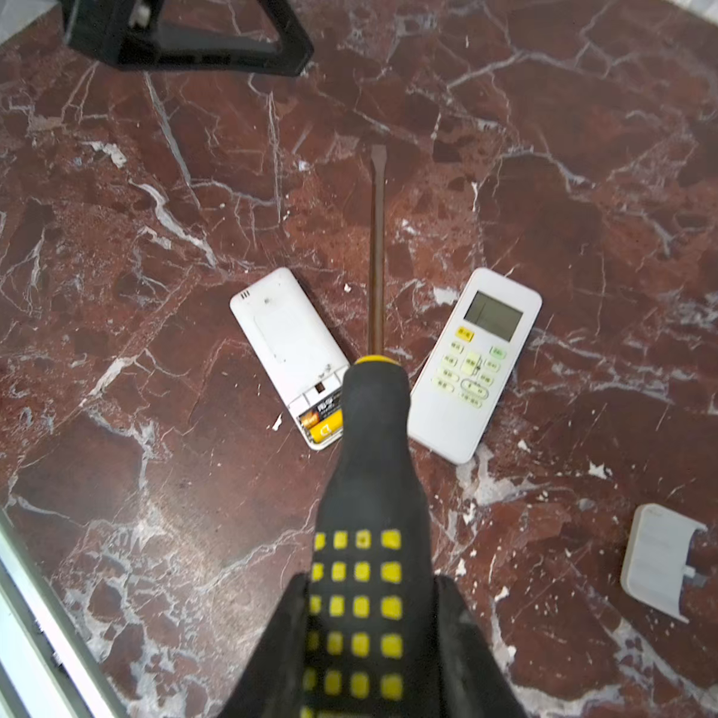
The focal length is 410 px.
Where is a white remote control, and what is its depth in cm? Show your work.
Pixel: (462, 380)
Opposite edges: (430, 449), (509, 279)
Size in the image = √((509 − 430)² + (449 − 279)²) = 187 px
Actual size ≈ 13.2 cm
Distance = focal length × actual size ÷ size in the image = 410 × 13.2 ÷ 187 = 28.9 cm
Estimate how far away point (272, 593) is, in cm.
26.6
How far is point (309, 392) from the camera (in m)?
0.288
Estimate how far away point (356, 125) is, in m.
0.375
